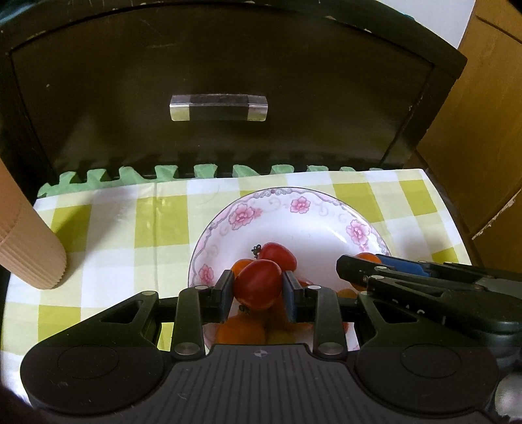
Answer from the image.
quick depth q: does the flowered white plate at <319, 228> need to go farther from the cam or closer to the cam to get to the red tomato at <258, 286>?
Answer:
closer
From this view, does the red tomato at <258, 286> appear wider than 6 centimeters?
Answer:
no
